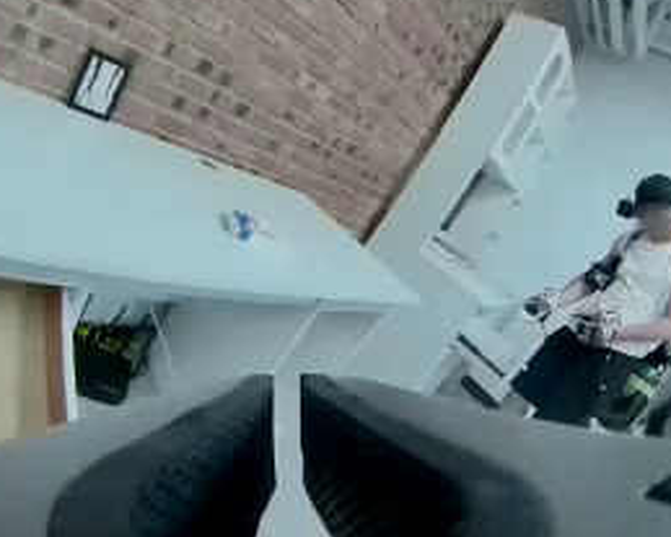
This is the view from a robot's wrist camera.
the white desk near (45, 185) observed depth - 45.6 centimetres
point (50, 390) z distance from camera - 46.8 centimetres
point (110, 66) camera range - 72.9 centimetres
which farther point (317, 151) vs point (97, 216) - point (317, 151)
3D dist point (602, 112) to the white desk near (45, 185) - 294.4 centimetres
